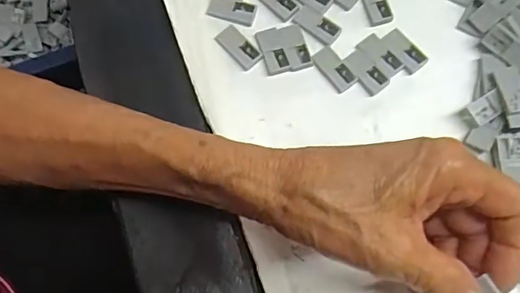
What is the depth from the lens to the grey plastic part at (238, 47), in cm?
29.3
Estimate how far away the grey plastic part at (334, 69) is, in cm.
29.0
